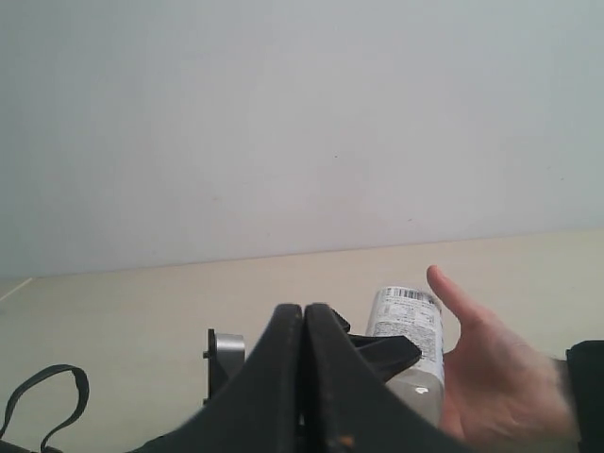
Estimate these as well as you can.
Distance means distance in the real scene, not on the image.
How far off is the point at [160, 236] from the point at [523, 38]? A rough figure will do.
roughly 66 centimetres
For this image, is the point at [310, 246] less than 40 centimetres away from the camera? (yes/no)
No.
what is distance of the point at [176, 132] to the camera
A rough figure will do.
That's 76 centimetres.
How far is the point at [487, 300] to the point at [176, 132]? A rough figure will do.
Straight line: 53 centimetres.
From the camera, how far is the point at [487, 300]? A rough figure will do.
I'd say 56 centimetres.
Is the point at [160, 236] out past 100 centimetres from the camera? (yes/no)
No.
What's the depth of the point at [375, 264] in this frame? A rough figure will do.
71 centimetres.
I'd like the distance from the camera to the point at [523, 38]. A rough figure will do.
It's roughly 58 centimetres from the lens.
